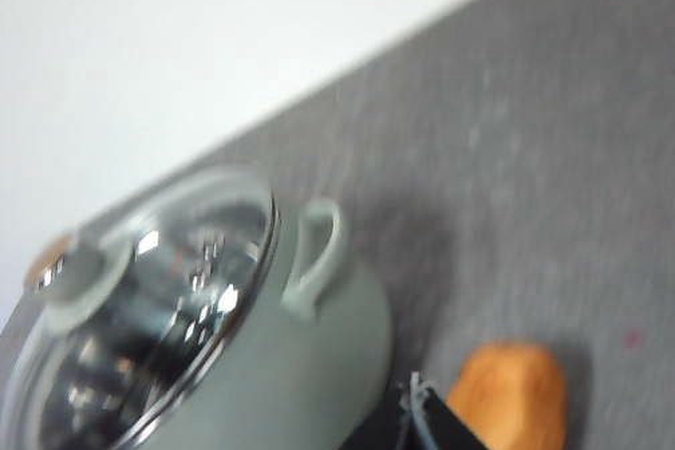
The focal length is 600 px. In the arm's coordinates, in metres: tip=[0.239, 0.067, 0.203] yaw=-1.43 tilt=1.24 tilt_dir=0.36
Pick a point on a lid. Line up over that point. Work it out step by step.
Lid: at (99, 377)
Going straight down, the gripper lands: below the picture
Gap right in the picture ≈ -0.309 m
Gap up in the picture ≈ 0.180 m
Picture right, in the arm's axes = (cos(yaw), sin(yaw)) = (cos(-1.43), sin(-1.43)) = (0.140, -0.990)
Picture up, in the arm's axes = (-sin(yaw), cos(yaw)) = (0.990, 0.140)
Move = gap right · picture right + gap up · picture up = -0.309 · (0.140, -0.990) + 0.180 · (0.990, 0.140) = (0.135, 0.331) m
Goal = tip + move = (0.239, 0.067) + (0.135, 0.331) = (0.374, 0.398) m
Length of the move = √(0.135² + 0.331²) = 0.357 m
Lined up to begin with (within 0.02 m)? 0.357 ≥ 0.02, so no
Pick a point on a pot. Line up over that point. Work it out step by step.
Pot: at (206, 351)
Going straight down, the gripper lands: below the picture
Gap right in the picture ≈ -0.154 m
Gap up in the picture ≈ 0.115 m
Picture right, in the arm's axes = (cos(yaw), sin(yaw)) = (cos(-1.43), sin(-1.43)) = (0.140, -0.990)
Picture up, in the arm's axes = (-sin(yaw), cos(yaw)) = (0.990, 0.140)
Move = gap right · picture right + gap up · picture up = -0.154 · (0.140, -0.990) + 0.115 · (0.990, 0.140) = (0.092, 0.169) m
Goal = tip + move = (0.239, 0.067) + (0.092, 0.169) = (0.331, 0.236) m
Length of the move = √(0.092² + 0.169²) = 0.192 m
Lined up to begin with (within 0.02 m)? 0.192 ≥ 0.02, so no
